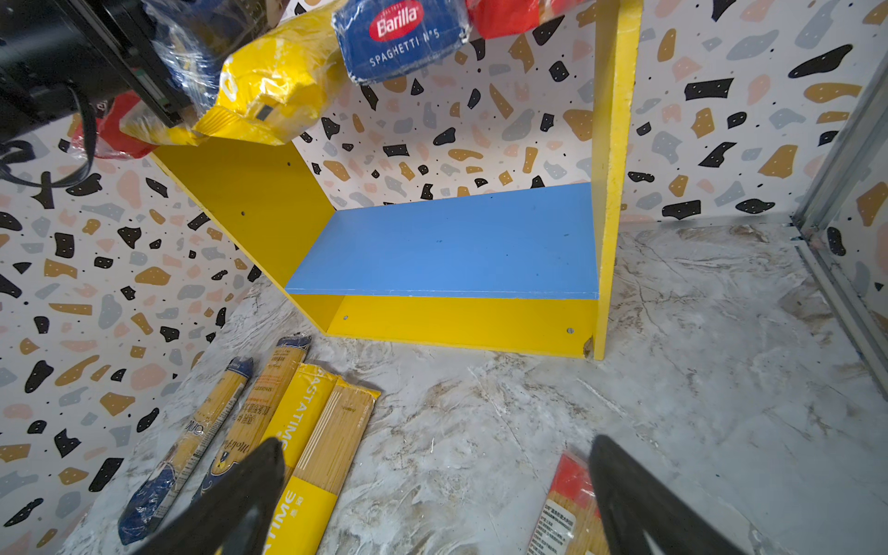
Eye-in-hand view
Ignoring left-right and up-down, how far ahead of the fingers along the approach axis is the Barilla packet? Report lengths in inches. Approx. 5.2 inches.
Which way should you move, and how far in each direction, so you point directly at the Barilla packet? Report lengths in inches. 0.7 inches to the left and 4.6 inches up should do it.
